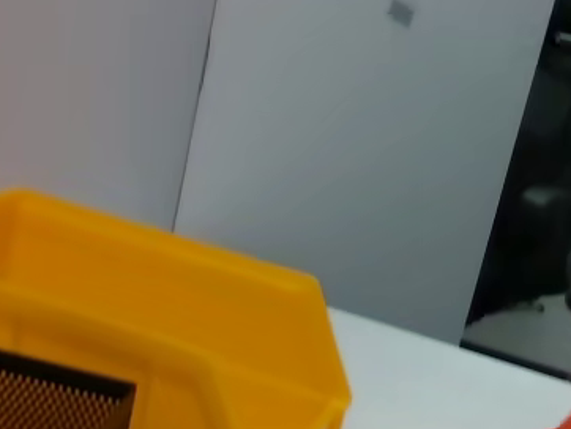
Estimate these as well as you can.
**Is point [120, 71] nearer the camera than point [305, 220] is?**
Yep

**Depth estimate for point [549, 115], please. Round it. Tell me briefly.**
Roughly 239 centimetres from the viewpoint.

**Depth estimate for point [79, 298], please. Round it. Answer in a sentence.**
The camera is 54 centimetres from point [79, 298].

